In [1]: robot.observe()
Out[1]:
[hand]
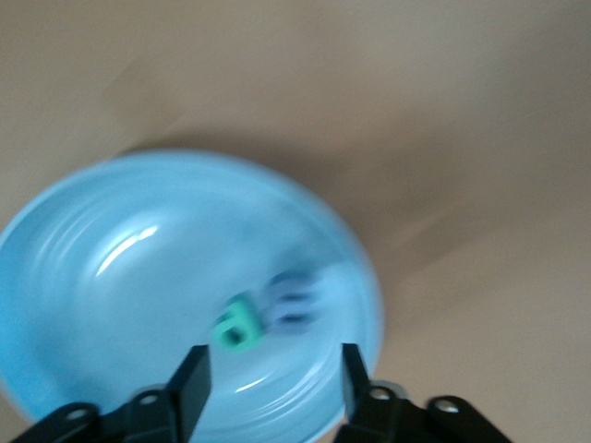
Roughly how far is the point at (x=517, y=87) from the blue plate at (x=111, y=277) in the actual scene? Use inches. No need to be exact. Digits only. 9
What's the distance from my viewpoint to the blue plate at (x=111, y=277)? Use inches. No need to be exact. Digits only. 7
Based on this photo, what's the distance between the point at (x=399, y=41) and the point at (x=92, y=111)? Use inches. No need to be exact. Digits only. 6
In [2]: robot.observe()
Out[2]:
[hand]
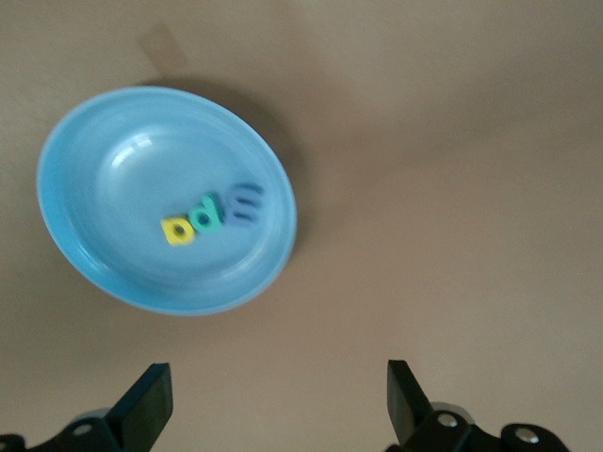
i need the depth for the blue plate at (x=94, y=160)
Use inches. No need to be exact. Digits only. 11
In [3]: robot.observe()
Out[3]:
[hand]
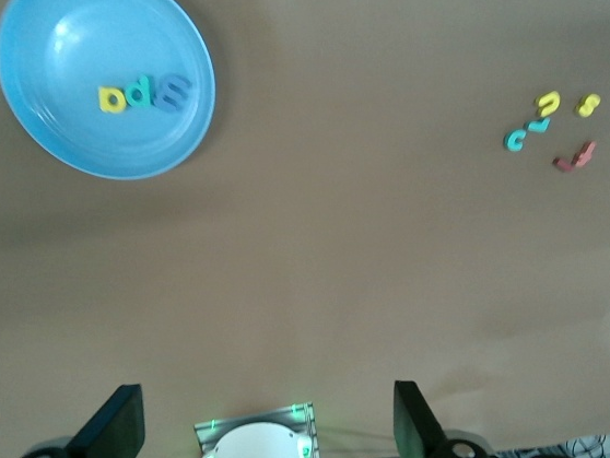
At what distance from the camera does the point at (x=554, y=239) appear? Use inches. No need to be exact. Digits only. 24
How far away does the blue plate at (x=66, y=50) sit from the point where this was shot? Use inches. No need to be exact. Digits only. 16
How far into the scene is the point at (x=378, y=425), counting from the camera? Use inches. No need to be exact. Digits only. 29
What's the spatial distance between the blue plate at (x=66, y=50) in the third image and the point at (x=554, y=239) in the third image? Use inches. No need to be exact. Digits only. 26
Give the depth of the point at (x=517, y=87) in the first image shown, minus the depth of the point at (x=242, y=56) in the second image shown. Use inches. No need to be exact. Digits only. -3
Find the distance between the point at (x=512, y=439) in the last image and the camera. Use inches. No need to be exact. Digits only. 33
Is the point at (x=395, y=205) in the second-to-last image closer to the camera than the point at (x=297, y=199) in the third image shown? yes
